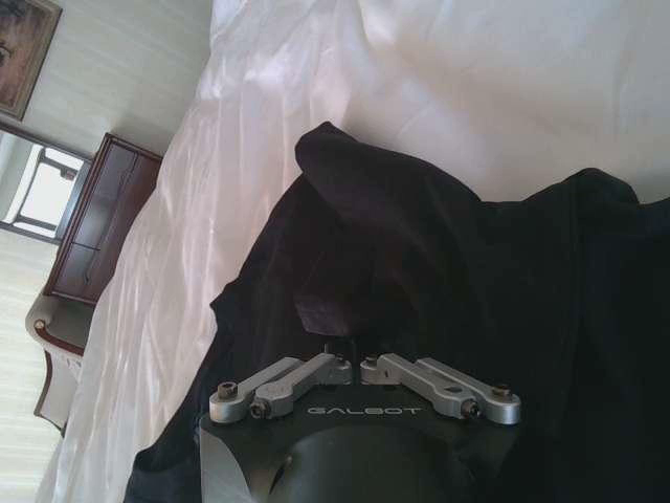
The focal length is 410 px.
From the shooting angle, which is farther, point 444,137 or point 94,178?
point 94,178

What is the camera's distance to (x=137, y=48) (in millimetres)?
2939

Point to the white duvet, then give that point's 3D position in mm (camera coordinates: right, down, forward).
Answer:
[471, 85], at (76, -91, 218)

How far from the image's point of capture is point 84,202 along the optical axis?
2.65 metres

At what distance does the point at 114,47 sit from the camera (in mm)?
2882

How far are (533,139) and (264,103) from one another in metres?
0.42

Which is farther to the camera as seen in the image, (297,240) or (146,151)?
(146,151)

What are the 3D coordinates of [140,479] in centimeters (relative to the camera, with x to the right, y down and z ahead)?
(-16.8, 19.9, 36.0)

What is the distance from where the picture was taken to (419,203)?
204 millimetres

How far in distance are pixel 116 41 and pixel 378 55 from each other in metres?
3.30

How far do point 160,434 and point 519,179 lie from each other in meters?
0.40

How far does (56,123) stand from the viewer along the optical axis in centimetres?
286.2

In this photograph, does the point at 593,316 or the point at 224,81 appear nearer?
the point at 593,316

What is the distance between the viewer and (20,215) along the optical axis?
9.488 ft

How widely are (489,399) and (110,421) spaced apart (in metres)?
0.68

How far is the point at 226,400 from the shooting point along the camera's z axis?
12.2cm

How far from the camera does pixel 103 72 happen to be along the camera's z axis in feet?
9.49

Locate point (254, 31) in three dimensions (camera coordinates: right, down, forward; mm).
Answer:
(-126, -371, 678)
